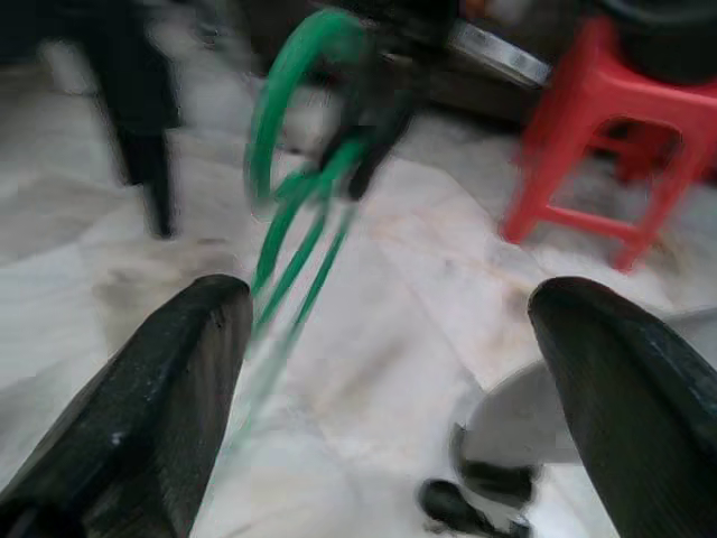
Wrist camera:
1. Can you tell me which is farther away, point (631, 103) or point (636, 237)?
point (636, 237)
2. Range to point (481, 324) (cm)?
96.8
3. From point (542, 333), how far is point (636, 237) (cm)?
113.1
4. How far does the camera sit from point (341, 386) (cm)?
90.3
